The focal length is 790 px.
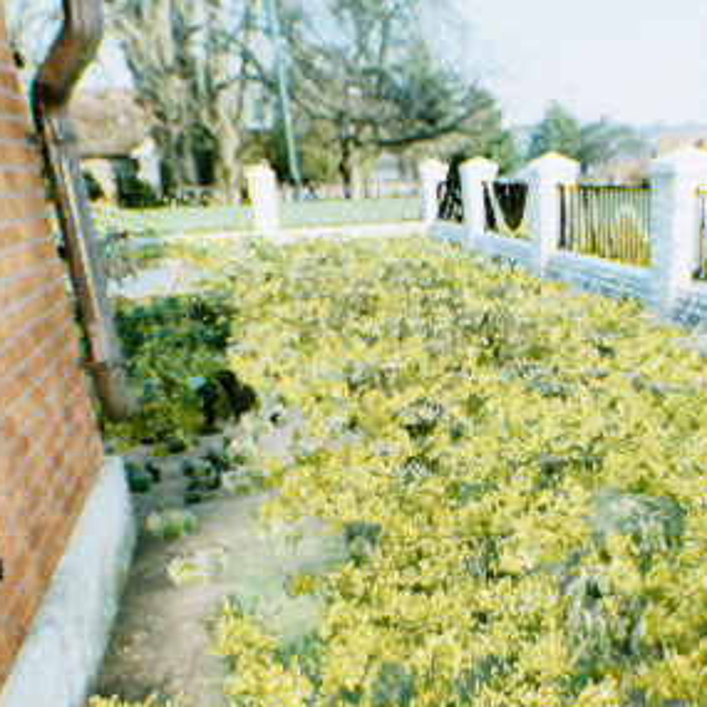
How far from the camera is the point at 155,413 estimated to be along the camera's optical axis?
8.93 m

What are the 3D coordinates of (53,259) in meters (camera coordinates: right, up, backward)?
(-1.88, 0.54, -5.81)

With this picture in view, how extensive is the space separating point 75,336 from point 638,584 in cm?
409

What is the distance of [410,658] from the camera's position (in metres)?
3.88

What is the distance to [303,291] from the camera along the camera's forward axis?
15.0 metres

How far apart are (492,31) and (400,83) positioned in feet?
30.8

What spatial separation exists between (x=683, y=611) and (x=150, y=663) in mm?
2853

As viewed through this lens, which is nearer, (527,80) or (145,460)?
(145,460)

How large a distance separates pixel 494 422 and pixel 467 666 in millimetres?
3612

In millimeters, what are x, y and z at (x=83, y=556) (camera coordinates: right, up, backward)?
(-1386, -1110, -4403)

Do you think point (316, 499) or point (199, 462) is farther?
point (199, 462)

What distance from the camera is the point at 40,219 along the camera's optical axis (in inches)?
220

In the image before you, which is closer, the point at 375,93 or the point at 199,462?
the point at 199,462

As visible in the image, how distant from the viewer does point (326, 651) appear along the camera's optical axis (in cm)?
396

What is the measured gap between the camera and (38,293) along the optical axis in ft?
17.1

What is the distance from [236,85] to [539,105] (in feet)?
89.7

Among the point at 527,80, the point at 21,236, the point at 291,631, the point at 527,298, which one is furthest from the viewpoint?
the point at 527,80

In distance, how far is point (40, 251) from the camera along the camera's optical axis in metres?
5.34

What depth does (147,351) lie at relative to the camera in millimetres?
11823

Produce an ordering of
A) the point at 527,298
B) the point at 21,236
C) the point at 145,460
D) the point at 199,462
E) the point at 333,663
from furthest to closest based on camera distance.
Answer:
1. the point at 527,298
2. the point at 145,460
3. the point at 199,462
4. the point at 21,236
5. the point at 333,663

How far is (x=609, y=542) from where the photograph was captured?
465cm

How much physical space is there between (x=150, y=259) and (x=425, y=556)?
2090 centimetres

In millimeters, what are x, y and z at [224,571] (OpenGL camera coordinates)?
(-811, -1456, -5263)
